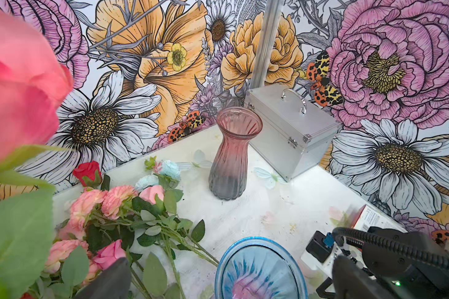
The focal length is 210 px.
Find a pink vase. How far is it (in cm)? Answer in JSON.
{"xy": [239, 122], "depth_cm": 44.4}
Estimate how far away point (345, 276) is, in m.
0.089
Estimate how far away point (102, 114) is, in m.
0.486
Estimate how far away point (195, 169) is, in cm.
61.2
